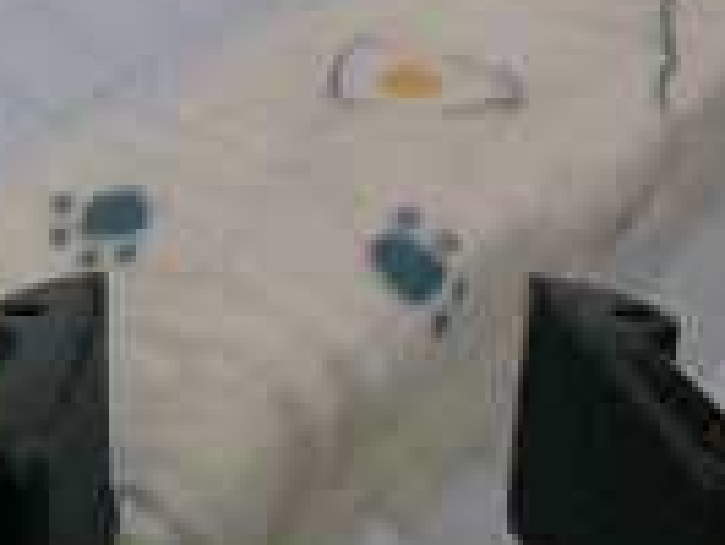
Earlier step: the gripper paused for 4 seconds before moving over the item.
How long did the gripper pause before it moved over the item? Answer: It paused for 4 seconds.
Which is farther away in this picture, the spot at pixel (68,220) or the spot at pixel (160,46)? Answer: The spot at pixel (160,46).
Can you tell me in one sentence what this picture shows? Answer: A cream-coloured, soft-looking item printed with blue paw prints and an orange spot lies between two black gripper fingers.
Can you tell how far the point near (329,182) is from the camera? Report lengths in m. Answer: 0.172 m.
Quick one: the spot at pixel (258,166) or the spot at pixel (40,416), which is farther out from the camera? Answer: The spot at pixel (258,166).
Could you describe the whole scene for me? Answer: A blurry close-up shows a cream-coloured, soft-looking item decorated with two blue paw prints with grey toes, plus an orange oval partly ringed by a dark line. Two black gripper fingers come in from the lower left and lower right. A pale surface with faint grid-like lines is visible in the upper left corner.
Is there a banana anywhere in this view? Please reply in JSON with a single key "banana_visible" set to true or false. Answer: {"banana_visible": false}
